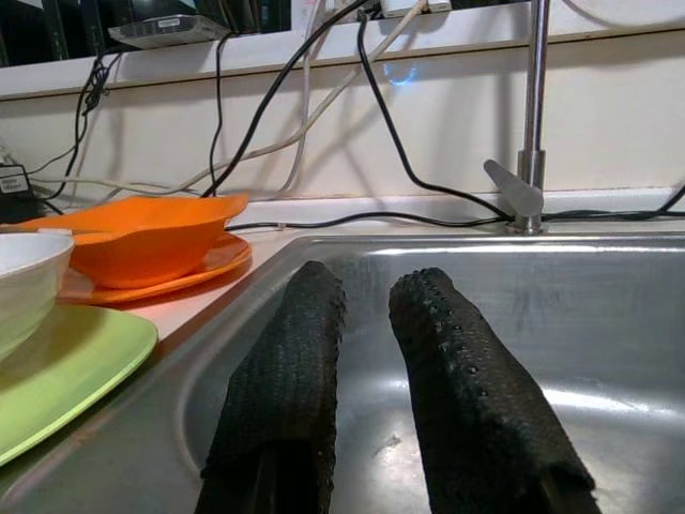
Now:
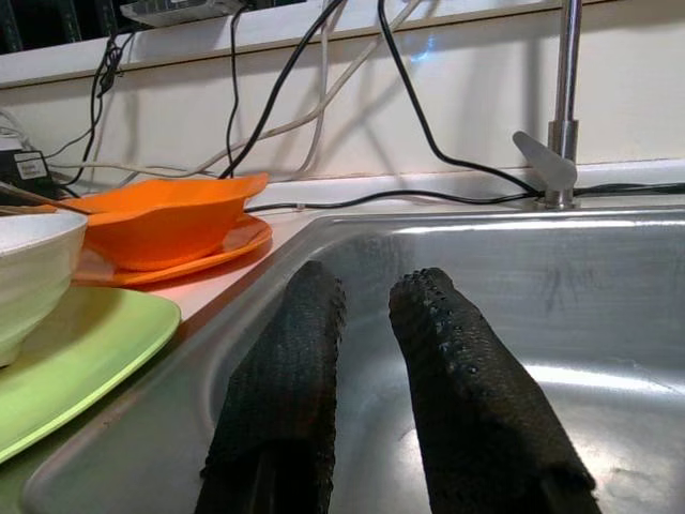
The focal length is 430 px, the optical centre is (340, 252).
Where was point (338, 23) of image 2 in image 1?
[320, 51]
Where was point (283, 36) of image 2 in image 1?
[267, 62]
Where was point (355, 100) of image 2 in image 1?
[336, 124]
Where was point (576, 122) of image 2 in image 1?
[543, 152]
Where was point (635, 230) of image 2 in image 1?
[597, 256]
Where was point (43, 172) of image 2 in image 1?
[24, 186]
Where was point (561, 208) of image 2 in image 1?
[530, 232]
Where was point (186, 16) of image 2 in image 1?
[173, 40]
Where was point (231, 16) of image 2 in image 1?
[217, 41]
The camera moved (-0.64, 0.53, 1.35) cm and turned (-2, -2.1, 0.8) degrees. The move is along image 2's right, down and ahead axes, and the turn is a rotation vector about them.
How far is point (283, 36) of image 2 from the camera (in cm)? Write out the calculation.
Match in image 1: (267, 62)
Lens distortion: small
Corrected for the turn = (267, 62) rotated by (2, 2.1, -0.8) degrees = (279, 46)
Parallax in y = 46 − 36 = 10 px
Pixels from centre = 46 − 252 = -206 px
Depth = (focal length × move down − pixels from centre × move ahead) / parallax = (430 × 0.53 − (-206) × 1.35) / 10 = (227.9 − (-278.1)) / 10 = 506 / 10 = 50.6 cm
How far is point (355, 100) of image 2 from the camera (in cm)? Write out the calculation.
Match in image 1: (336, 124)
Lens distortion: small
Corrected for the turn = (336, 124) rotated by (2, 2.1, -0.8) degrees = (350, 107)
Parallax in y = 107 − 100 = 7 px, too small to triangulate
Estimated depth ≈ 53.4 cm
